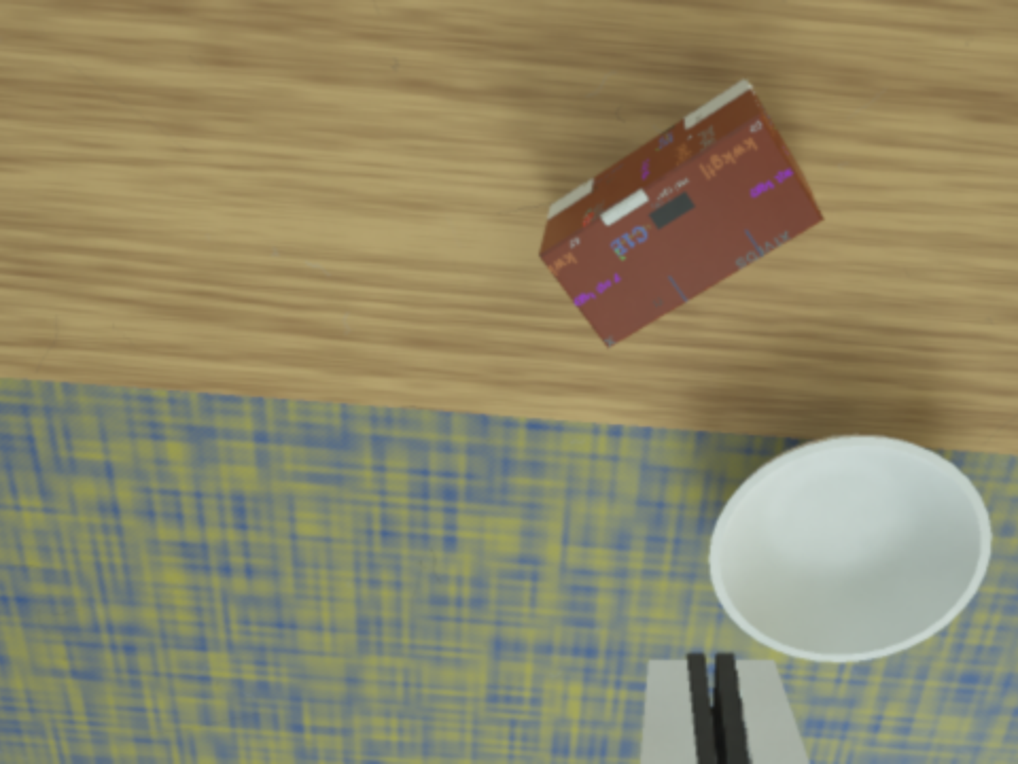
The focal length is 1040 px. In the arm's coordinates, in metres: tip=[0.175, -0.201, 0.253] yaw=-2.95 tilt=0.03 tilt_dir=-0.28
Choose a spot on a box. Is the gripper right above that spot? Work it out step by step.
Box: at (677, 215)
Spot straight below the gripper: (672, 218)
Gap right in the image ≈ 0.001 m
Gap up in the image ≈ 0.001 m
Image right, in the arm's axes = (cos(yaw), sin(yaw)) = (cos(-2.95), sin(-2.95)) = (-0.982, -0.190)
Image up, in the arm's axes = (-sin(yaw), cos(yaw)) = (0.190, -0.982)
Move = gap right × image right + gap up × image up = 0.001 × (-0.982, -0.190) + 0.001 × (0.190, -0.982) = (-0.001, -0.001) m
New position = tip + move = (0.175, -0.201) + (-0.001, -0.001) = (0.174, -0.202) m
Distance to move = √((-0.001)² + (-0.001)²) = 0.001 m
Lined up (within 0.02 m)? 0.001 < 0.02, so yes
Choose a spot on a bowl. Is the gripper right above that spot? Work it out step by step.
Bowl: at (849, 548)
Spot straight below the gripper: (672, 218)
Gap right in the image ≈ 0.063 m
Gap up in the image ≈ -0.127 m
Image right, in the arm's axes = (cos(yaw), sin(yaw)) = (cos(-2.95), sin(-2.95)) = (-0.982, -0.190)
Image up, in the arm's axes = (-sin(yaw), cos(yaw)) = (0.190, -0.982)
Move = gap right × image right + gap up × image up = 0.063 × (-0.982, -0.190) + (-0.127) × (0.190, -0.982) = (-0.086, 0.113) m
New position = tip + move = (0.175, -0.201) + (-0.086, 0.113) = (0.089, -0.088) m
Distance to move = √((-0.086)² + 0.113²) = 0.142 m
Lined up (within 0.02 m)? 0.142 ≥ 0.02, so no
